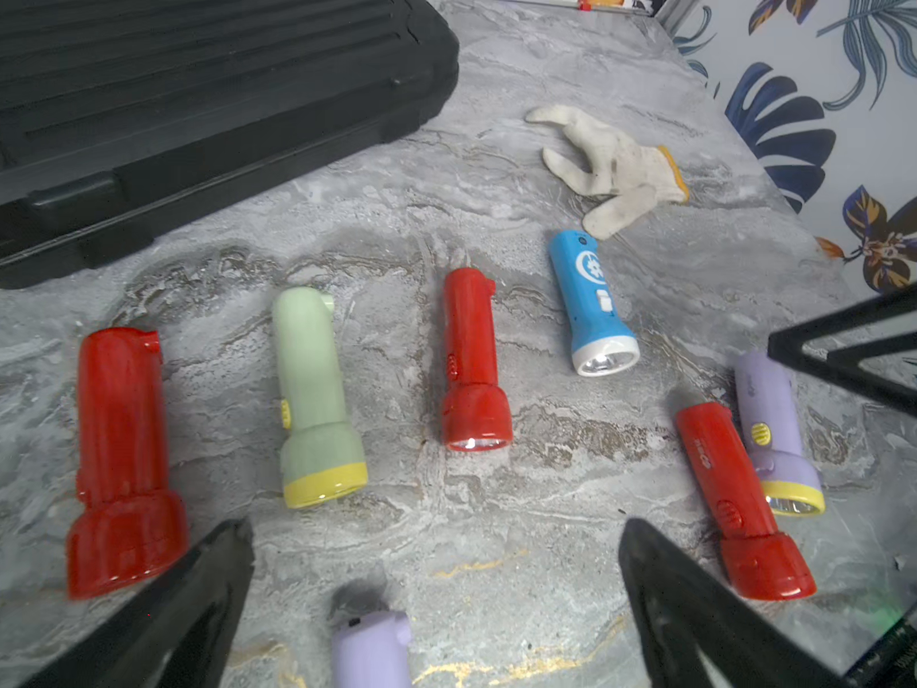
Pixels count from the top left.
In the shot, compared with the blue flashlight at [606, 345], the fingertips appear lower.
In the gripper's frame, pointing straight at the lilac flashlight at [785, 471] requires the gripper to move down.
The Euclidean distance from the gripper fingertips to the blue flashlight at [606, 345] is 0.22m.
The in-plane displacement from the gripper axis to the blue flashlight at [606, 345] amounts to 0.12m to the right and 0.05m down.
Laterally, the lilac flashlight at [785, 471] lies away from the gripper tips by 0.26m to the right.
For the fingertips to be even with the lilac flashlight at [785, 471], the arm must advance 0.14m.
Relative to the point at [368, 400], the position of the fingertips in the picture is lower.
